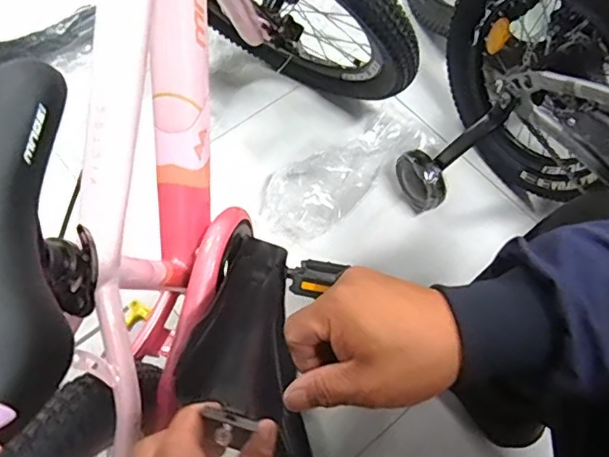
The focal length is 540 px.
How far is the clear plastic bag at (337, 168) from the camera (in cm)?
100.6
